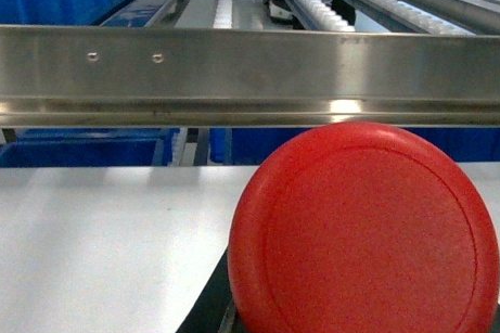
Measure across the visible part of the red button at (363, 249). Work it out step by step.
Physical span ~ 3.9 cm
Edges: (228, 249), (498, 249)
Span in the image = 498 - 228 = 270 px
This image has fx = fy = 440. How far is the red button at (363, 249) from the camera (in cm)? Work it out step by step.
Depth = focal length * physical span / span in the image = 440 * 3.9 / 270 = 6.4 cm
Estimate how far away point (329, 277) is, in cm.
6.2
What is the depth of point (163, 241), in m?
0.41
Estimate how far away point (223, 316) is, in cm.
6.7
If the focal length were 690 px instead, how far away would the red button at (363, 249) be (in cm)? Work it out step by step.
Depth = focal length * physical span / span in the image = 690 * 3.9 / 270 = 10.0 cm
